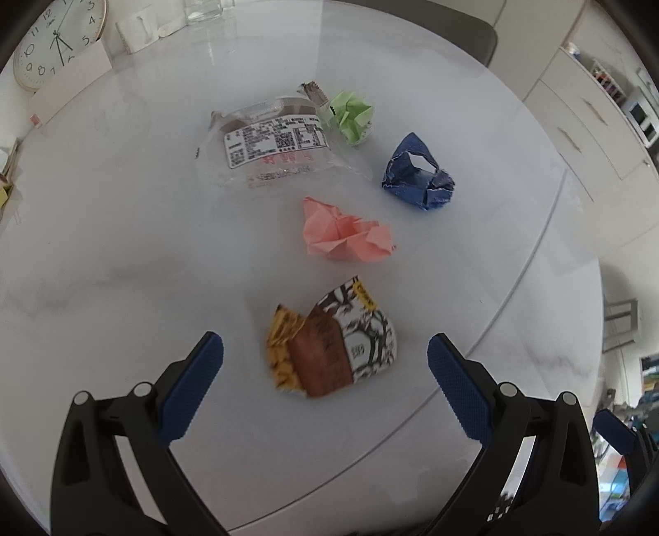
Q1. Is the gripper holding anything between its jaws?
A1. No, the gripper's jaws are open and empty.

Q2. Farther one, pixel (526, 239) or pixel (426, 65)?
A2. Pixel (426, 65) is farther.

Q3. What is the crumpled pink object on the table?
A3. It looks like a crumpled piece of pink paper.

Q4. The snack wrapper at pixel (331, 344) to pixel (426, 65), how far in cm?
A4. My estimate is 37.7 centimetres.

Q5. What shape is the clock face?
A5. Round

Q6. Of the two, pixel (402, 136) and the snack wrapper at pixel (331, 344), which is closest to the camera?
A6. I'd say the snack wrapper at pixel (331, 344).

